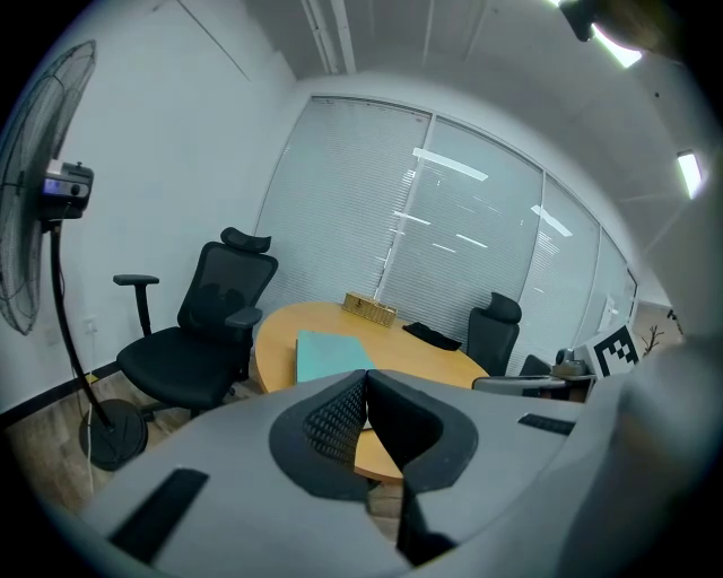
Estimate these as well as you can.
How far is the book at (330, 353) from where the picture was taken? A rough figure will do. 35 cm
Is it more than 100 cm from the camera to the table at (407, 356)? no
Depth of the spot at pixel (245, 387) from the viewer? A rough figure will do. 90 cm
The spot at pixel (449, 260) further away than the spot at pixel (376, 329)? yes
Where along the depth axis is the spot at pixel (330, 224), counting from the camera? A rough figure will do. 110 cm
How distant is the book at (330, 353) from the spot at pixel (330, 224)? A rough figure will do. 96 cm
